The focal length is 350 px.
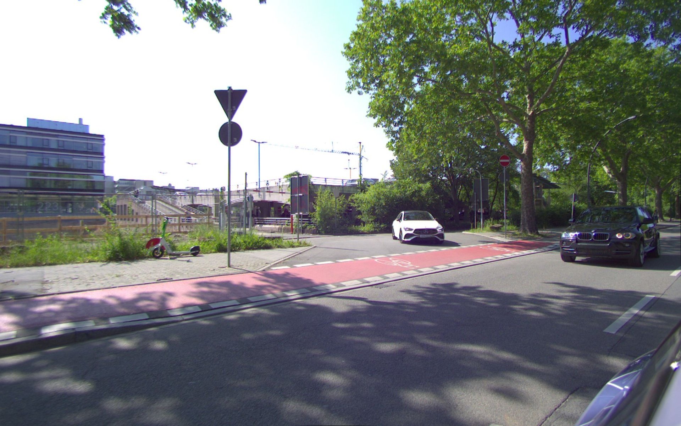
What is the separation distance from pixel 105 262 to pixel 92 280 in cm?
275

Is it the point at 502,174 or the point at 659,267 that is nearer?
the point at 659,267

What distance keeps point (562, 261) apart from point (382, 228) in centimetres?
1562

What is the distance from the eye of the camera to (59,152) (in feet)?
235

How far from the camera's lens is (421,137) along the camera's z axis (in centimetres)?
2681

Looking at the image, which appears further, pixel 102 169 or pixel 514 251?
pixel 102 169

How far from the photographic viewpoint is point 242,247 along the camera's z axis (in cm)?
1205

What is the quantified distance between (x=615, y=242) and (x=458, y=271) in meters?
4.49

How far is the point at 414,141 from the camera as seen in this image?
78.7ft

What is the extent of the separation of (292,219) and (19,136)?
2832 inches

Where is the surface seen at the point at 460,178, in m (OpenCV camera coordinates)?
(12.72, -2.99, 36.09)

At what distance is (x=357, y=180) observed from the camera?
3258cm

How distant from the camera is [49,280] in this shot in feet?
21.9

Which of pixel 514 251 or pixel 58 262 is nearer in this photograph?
pixel 58 262

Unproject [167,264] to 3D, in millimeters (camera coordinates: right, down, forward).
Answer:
(-4226, 1344, 8865)

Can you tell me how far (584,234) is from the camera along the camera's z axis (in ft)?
34.0

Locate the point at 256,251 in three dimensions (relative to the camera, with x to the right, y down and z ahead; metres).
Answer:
(-2.60, 1.35, 11.60)

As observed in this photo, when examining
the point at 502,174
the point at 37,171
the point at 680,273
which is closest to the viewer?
the point at 680,273

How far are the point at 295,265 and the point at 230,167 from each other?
2820 mm

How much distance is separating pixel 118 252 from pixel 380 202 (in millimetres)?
19689

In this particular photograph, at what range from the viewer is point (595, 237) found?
10.0m

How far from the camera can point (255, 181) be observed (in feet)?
109

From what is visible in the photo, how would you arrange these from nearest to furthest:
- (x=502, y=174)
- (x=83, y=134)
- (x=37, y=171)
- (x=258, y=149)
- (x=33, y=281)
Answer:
(x=33, y=281)
(x=258, y=149)
(x=502, y=174)
(x=37, y=171)
(x=83, y=134)
